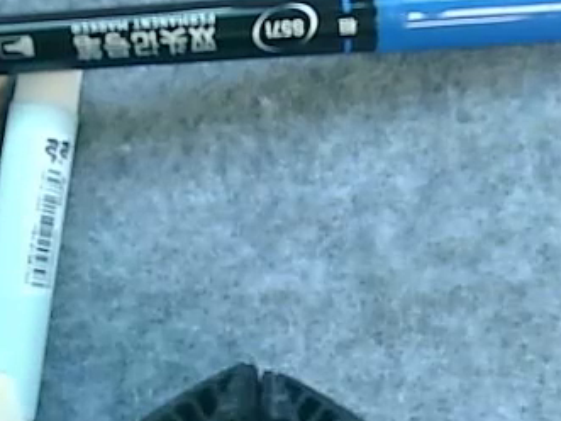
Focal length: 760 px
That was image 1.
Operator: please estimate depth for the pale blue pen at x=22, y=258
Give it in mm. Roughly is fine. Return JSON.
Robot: {"estimate_mm": 137}
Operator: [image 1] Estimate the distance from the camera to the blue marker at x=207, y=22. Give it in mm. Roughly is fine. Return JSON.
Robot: {"estimate_mm": 132}
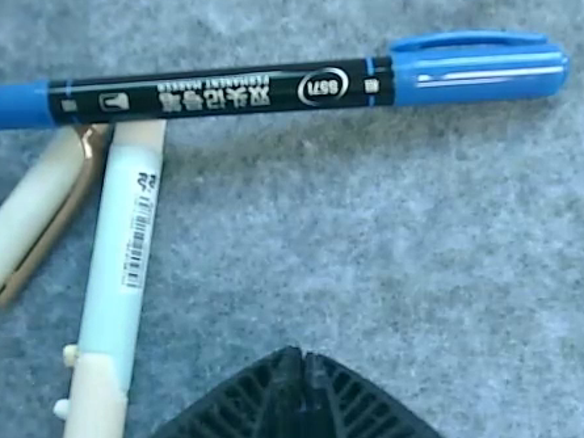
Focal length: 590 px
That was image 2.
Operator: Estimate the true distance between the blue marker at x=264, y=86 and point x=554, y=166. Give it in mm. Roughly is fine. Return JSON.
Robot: {"estimate_mm": 70}
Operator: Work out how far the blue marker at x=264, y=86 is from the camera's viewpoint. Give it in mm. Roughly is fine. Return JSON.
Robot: {"estimate_mm": 133}
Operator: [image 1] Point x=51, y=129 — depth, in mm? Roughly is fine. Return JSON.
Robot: {"estimate_mm": 141}
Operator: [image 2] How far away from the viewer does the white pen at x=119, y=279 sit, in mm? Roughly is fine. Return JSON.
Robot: {"estimate_mm": 138}
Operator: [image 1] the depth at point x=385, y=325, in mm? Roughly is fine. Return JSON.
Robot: {"estimate_mm": 137}
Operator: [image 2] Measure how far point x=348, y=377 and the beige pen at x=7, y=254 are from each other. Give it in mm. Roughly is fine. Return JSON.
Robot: {"estimate_mm": 88}
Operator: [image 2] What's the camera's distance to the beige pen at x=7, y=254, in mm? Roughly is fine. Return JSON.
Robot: {"estimate_mm": 146}
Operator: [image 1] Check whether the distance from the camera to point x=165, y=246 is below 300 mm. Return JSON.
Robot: {"estimate": true}
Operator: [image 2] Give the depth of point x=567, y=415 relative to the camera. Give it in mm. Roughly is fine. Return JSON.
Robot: {"estimate_mm": 125}
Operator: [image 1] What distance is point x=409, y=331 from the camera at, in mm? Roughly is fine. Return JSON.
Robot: {"estimate_mm": 136}
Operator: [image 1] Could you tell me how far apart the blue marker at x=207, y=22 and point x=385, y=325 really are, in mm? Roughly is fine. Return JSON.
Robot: {"estimate_mm": 61}
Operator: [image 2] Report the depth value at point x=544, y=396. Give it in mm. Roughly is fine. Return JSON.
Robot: {"estimate_mm": 127}
